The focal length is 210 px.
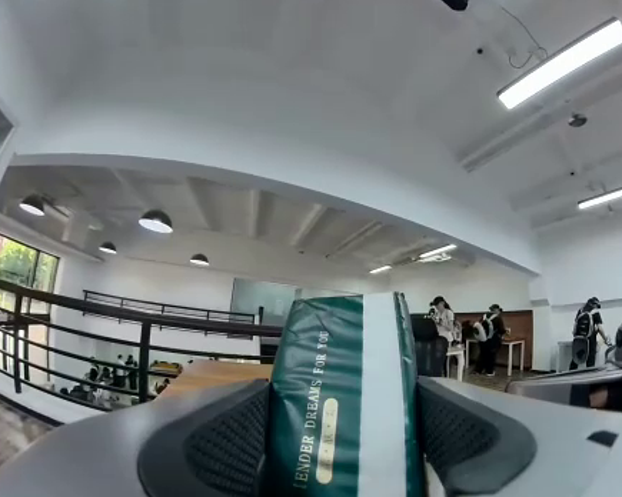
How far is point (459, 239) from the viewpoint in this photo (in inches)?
89.18

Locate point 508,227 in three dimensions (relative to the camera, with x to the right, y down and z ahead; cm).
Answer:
(332.1, -46.8, 281.0)

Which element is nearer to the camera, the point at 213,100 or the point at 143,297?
the point at 213,100

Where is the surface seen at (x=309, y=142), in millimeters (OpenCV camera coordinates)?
(-31, -1021, 2006)

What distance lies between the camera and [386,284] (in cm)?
697.5

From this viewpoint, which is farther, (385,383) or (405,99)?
(405,99)

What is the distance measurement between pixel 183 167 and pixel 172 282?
5.578m

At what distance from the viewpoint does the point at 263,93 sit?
6.701ft

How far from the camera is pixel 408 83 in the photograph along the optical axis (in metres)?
2.129

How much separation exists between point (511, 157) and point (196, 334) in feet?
26.863

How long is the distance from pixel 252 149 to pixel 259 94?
2.484ft

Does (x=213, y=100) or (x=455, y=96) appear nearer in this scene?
(x=213, y=100)

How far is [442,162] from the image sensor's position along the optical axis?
2608 millimetres

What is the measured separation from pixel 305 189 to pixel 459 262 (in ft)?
17.523

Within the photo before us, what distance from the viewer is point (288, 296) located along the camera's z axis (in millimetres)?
6923

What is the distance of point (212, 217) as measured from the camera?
5.921 metres

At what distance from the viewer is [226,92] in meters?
1.927
